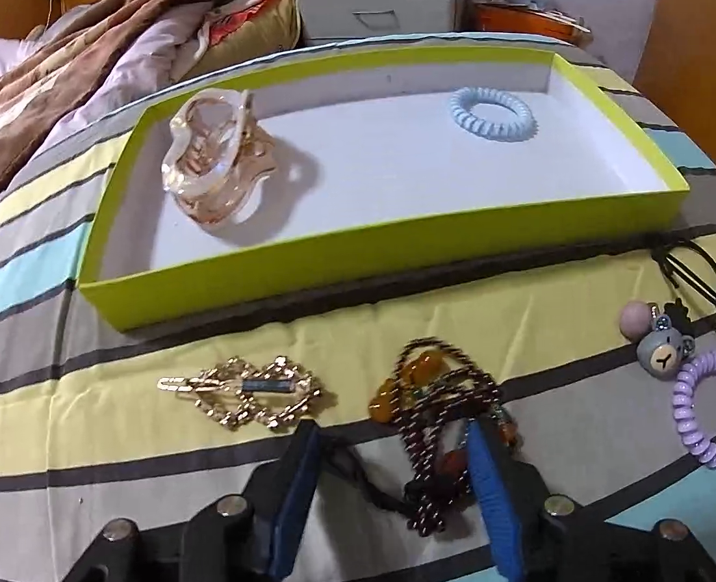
measured depth of the striped tabletop @ (74, 437): 129mm.
dist the spot at (151, 400) to the spot at (78, 178): 206mm.
the spot at (104, 123) distance from lens: 283mm.
